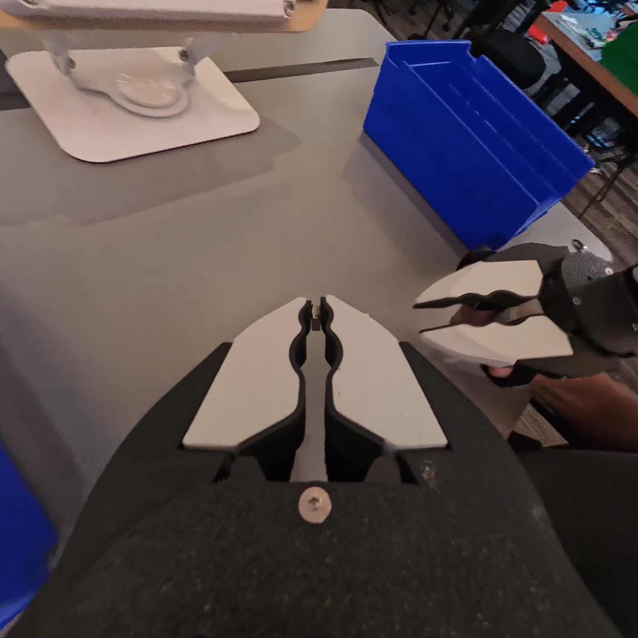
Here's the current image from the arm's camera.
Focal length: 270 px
lens-to-surface at (83, 198) distance (mm)	254
sensor-to-surface at (445, 618) distance (mm)	37
the surface at (238, 73) camera depth (mm)	393
3D dist the surface at (83, 198) to the surface at (198, 158) (mm)	125
camera depth of the surface at (74, 35) (mm)	326
